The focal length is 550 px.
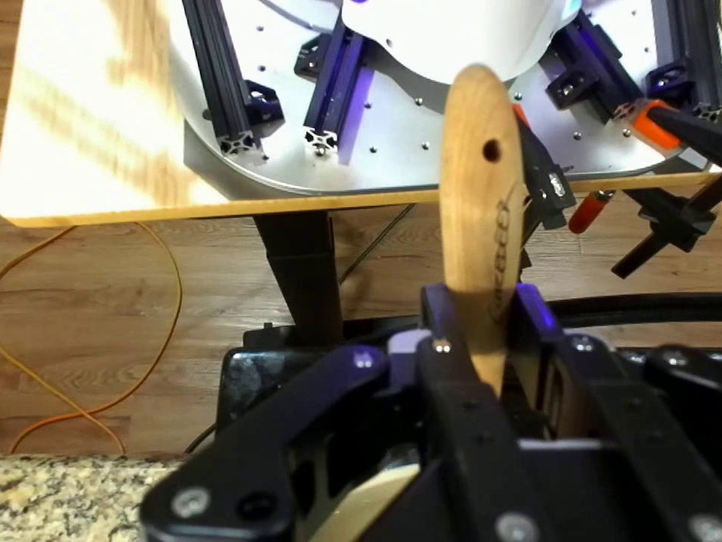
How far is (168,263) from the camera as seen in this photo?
1357 mm

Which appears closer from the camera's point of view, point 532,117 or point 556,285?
point 532,117

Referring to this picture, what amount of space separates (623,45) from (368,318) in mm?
928

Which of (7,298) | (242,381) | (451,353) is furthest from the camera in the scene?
(7,298)

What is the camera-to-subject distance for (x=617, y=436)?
88mm

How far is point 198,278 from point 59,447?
1.509ft

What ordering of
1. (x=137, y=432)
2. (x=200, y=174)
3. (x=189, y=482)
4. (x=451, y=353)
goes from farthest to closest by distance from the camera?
(x=137, y=432) > (x=200, y=174) > (x=451, y=353) > (x=189, y=482)

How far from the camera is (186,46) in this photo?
1.428 feet

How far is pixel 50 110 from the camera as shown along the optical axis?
43.2 cm

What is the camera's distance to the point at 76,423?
4.025 feet

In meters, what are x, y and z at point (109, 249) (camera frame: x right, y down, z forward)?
(-0.609, -0.052, 1.367)

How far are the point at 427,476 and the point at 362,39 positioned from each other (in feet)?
1.282

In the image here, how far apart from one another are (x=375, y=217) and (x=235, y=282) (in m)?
0.381

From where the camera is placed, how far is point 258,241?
137.8 cm

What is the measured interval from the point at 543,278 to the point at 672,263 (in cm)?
33.9

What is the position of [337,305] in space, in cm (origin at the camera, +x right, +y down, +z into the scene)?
(-3.6, 5.3, 85.3)

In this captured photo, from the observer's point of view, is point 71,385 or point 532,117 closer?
point 532,117

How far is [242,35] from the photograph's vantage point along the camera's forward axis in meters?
0.445

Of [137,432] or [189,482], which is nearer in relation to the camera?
[189,482]

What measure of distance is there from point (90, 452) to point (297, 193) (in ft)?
3.461

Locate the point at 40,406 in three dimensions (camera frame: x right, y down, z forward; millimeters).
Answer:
(-700, 296, 1239)

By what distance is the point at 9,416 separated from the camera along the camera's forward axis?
1.232 meters

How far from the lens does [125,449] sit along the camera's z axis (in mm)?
1208
